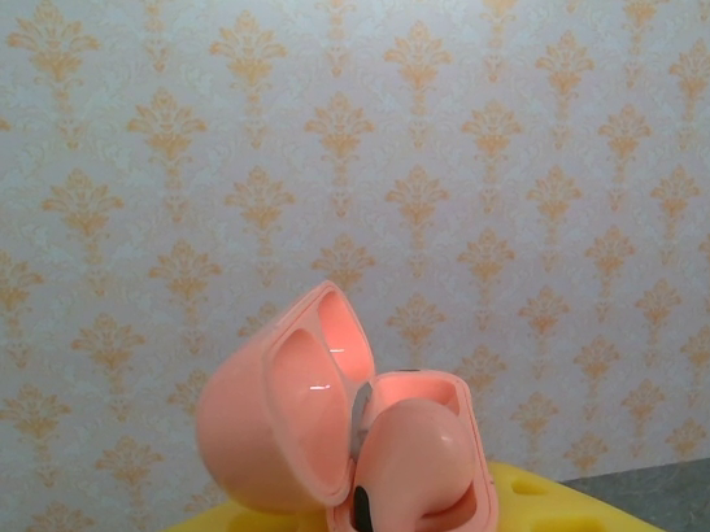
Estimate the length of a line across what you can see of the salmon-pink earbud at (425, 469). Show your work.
Real size ≈ 1.5 cm
Opposite edges: (357, 465), (473, 472)
Apparent size = √((473 − 357)² + (472 − 465)²) = 116 px
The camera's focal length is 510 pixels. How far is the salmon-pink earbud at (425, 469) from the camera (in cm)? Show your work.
Distance = focal length × real size / apparent size = 510 × 1.5 / 116 = 6.6 cm
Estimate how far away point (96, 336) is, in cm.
45.6
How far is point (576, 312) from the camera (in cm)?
56.0
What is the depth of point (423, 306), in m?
0.518
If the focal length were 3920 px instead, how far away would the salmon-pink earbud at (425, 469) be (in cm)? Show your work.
Distance = focal length × real size / apparent size = 3920 × 1.5 / 116 = 50.7 cm
